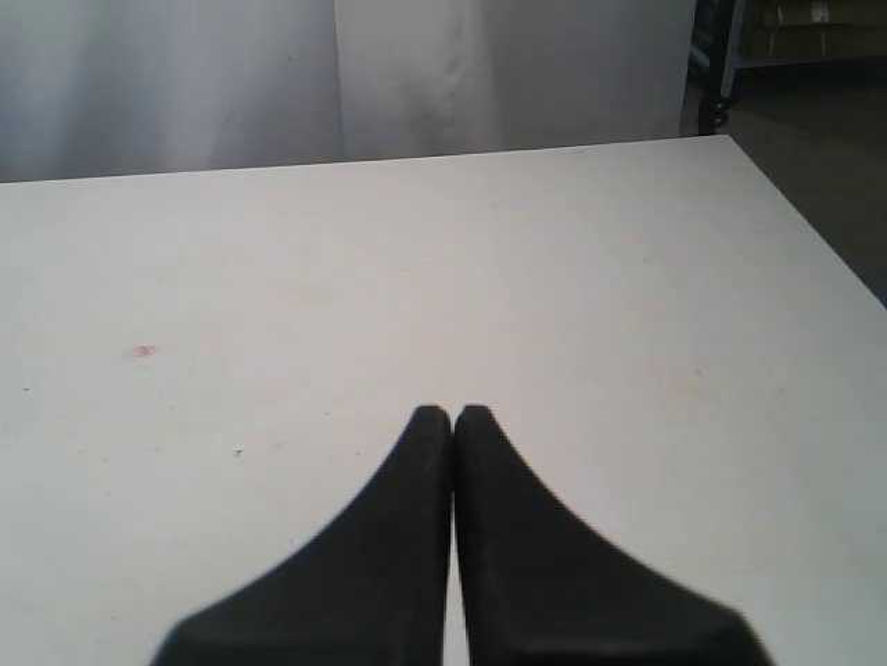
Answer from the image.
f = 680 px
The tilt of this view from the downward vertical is 53°.
